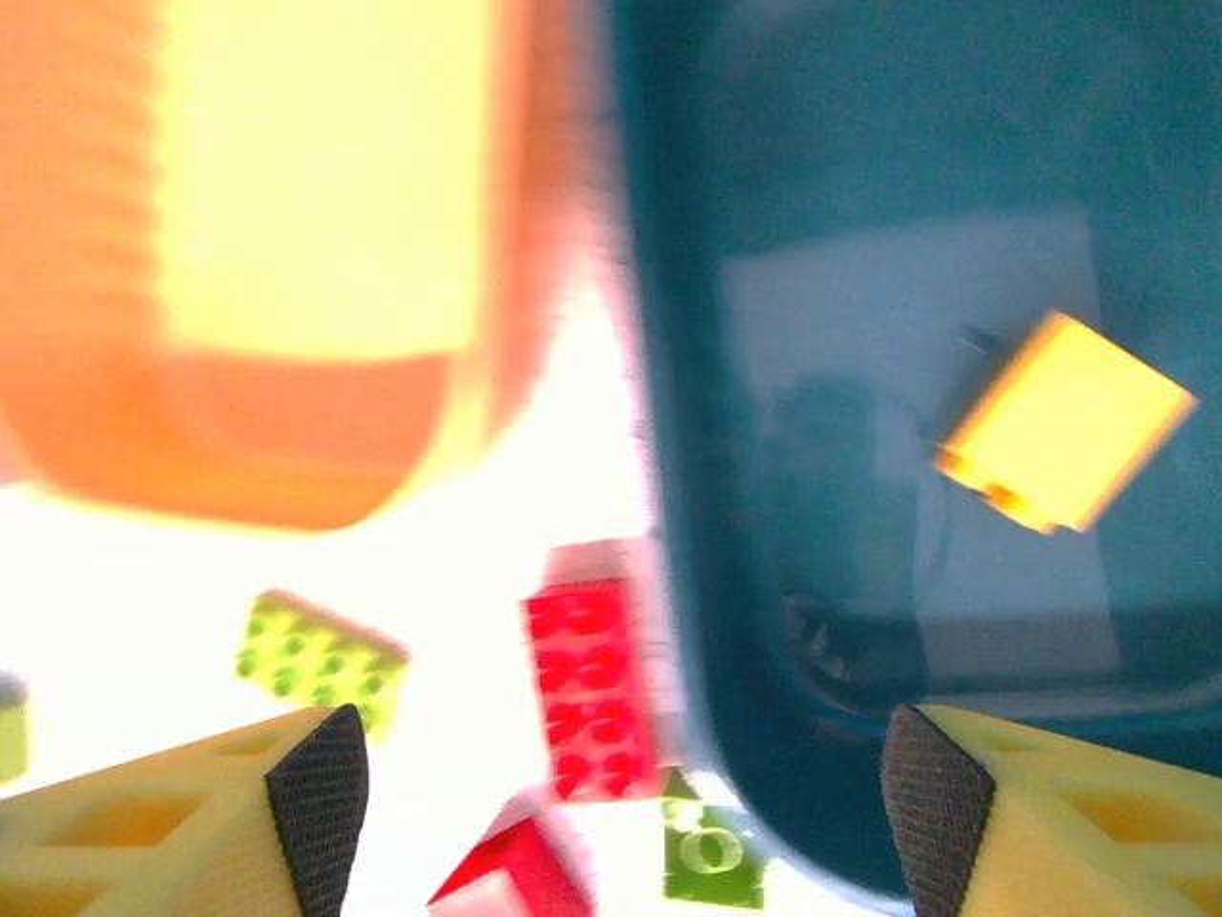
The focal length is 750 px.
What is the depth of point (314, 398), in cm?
25.3
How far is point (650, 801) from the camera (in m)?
0.236
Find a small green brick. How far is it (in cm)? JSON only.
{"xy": [316, 660], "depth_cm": 25.3}
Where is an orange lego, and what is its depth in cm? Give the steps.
Location: (1075, 415)
Edges: (999, 511), (1127, 354)
Apparent size = sqrt((1127 - 999)**2 + (511 - 354)**2) = 203 px
Real size ~ 4.5 cm
Depth = focal length * real size / apparent size = 750 * 4.5 / 203 = 16.6 cm
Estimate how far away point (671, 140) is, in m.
0.210
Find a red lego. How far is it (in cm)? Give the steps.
Location: (592, 686)
Edges: (575, 584), (609, 799)
Apparent size = sqrt((609 - 575)**2 + (799 - 584)**2) = 218 px
Real size ~ 6.4 cm
Depth = focal length * real size / apparent size = 750 * 6.4 / 218 = 22.0 cm
